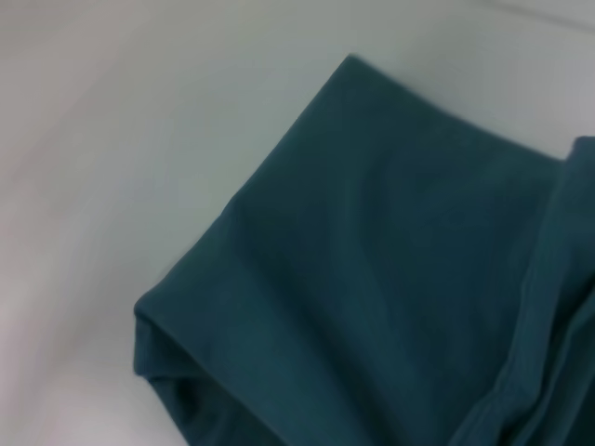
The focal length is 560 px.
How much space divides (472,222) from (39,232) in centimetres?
32.1

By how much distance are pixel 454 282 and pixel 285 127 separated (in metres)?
0.169

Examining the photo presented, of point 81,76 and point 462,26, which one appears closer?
point 462,26

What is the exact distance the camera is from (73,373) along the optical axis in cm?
37.3

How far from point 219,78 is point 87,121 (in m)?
0.121

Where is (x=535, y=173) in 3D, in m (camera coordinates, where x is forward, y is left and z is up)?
(0.333, -0.136, 0.030)

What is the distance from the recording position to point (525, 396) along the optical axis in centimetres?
27.7

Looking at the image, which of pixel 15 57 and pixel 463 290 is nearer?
pixel 463 290

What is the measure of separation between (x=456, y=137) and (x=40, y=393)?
319mm

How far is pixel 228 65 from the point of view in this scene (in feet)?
1.505

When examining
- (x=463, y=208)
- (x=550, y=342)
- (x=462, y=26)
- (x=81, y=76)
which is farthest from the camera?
(x=81, y=76)

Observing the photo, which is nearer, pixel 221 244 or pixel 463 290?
pixel 463 290

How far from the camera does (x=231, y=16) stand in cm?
48.5

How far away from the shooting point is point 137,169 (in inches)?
17.21

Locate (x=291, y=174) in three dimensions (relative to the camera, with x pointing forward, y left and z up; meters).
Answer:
(0.386, 0.008, 0.035)

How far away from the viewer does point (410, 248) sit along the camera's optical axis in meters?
0.336

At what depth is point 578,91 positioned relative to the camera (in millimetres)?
351

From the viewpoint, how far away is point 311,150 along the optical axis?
1.281 ft

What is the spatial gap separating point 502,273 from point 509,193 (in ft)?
0.164

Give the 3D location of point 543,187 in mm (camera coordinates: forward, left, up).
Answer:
(327, -138, 22)

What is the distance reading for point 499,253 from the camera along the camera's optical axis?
0.318m

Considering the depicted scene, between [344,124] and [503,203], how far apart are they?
0.400 feet

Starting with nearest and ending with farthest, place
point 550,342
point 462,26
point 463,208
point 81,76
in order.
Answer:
point 550,342 → point 463,208 → point 462,26 → point 81,76
